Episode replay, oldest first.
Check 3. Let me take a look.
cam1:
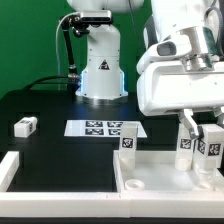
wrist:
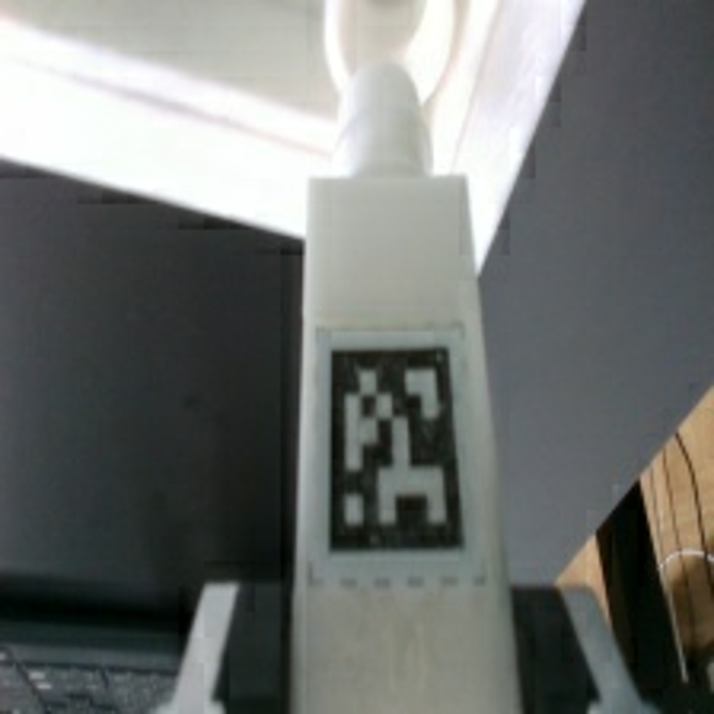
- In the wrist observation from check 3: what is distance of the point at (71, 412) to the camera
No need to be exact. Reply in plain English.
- Relative to the camera, the point at (71, 412) sits at a depth of 26 centimetres.
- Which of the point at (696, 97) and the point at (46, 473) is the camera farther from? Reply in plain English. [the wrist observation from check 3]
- In terms of distance to the camera, between the point at (696, 97) and the point at (46, 473) the larger belongs to the point at (46, 473).
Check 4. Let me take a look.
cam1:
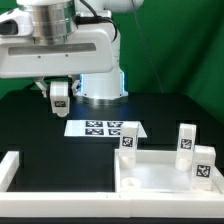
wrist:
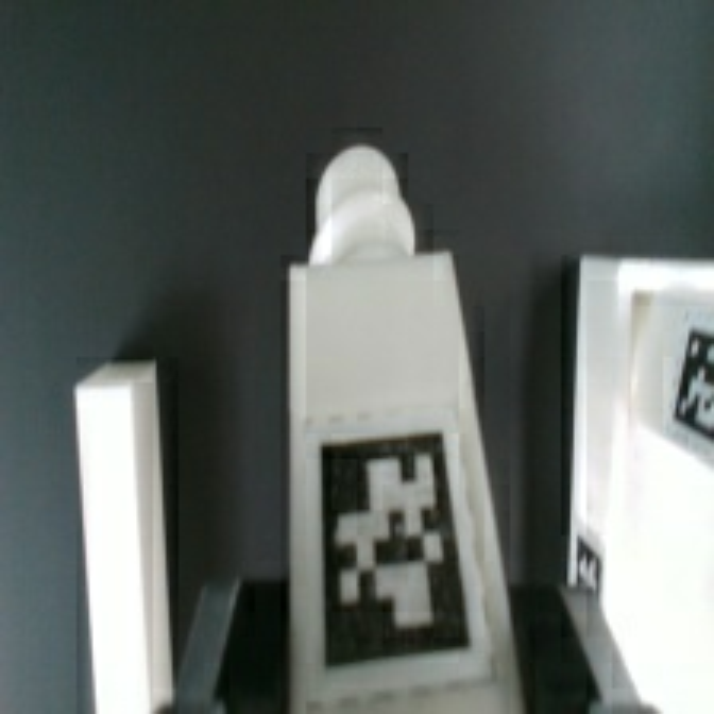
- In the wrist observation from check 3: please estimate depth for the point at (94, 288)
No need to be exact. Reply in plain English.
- The camera is separated from the point at (94, 288) by 22 centimetres.
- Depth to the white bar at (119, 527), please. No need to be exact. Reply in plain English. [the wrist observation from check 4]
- The white bar at (119, 527) has a depth from the camera of 20 centimetres.
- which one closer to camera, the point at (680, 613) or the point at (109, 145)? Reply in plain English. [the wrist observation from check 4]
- Comparing how far the point at (680, 613) and the point at (109, 145) are from the camera, the nearer is the point at (109, 145).
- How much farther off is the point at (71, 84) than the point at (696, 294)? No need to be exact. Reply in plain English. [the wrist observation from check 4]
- Compared with the point at (696, 294), the point at (71, 84) is farther from the lens by 3 centimetres.
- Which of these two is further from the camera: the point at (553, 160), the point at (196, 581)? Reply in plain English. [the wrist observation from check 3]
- Between the point at (553, 160) and the point at (196, 581), the object deeper in the scene is the point at (196, 581).
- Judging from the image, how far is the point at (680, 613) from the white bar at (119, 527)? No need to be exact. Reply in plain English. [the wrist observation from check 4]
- Measured point to point, the point at (680, 613) and the white bar at (119, 527) are 26 centimetres apart.
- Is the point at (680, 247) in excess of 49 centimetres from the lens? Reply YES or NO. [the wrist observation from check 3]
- NO
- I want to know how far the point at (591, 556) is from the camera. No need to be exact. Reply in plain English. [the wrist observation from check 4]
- The camera is separated from the point at (591, 556) by 22 centimetres.
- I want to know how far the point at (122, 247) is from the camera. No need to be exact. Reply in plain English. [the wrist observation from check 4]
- From the lens, the point at (122, 247) is about 22 centimetres away.
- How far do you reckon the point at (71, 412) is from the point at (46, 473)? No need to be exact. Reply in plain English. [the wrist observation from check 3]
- As the crow flies, the point at (71, 412) to the point at (46, 473) is 5 centimetres.
